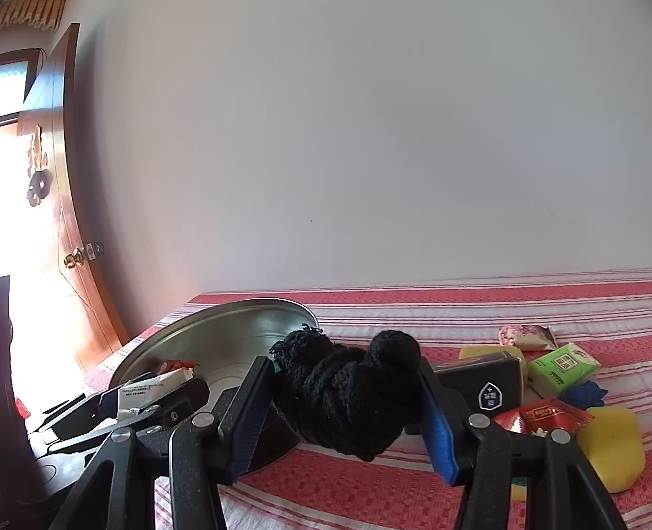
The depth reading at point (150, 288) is 79.5cm.
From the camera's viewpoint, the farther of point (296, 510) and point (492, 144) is point (492, 144).
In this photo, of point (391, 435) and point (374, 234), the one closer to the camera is point (391, 435).
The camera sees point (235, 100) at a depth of 50.7cm.
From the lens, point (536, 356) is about 23.8cm away.
